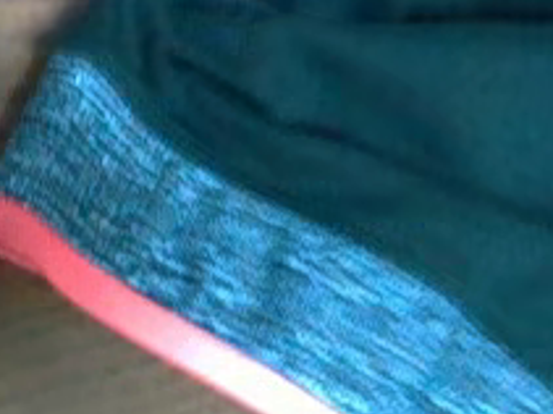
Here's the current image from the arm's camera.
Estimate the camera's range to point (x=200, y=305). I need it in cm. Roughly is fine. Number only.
19

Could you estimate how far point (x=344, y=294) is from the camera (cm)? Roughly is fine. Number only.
21

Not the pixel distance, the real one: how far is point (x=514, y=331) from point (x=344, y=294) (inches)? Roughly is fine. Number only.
2

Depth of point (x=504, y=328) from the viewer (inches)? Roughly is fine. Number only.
9

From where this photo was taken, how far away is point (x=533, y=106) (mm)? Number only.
268

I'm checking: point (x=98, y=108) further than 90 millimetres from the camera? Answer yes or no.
yes

